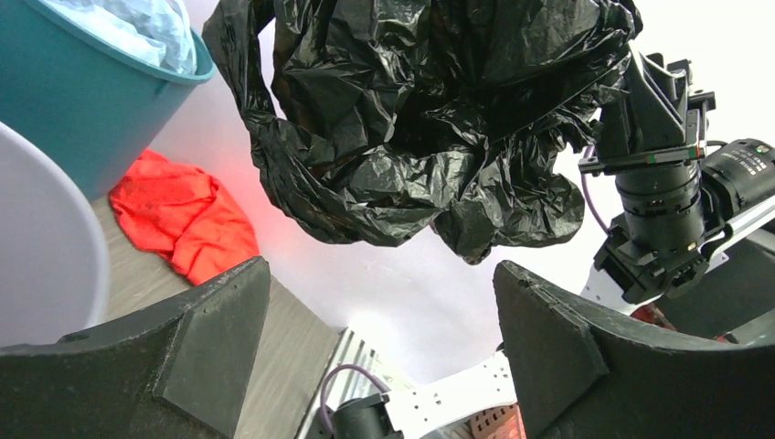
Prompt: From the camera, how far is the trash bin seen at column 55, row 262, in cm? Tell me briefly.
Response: Its depth is about 23.3 centimeters.

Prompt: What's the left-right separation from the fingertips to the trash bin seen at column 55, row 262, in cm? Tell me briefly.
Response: 19.6 centimeters to the left or so.

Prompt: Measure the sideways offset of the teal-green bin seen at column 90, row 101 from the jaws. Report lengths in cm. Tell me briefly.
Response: It comes to 30.6 centimeters to the left.

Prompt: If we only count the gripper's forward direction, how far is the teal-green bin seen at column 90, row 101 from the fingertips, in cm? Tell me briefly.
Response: 27.5 centimeters ahead.

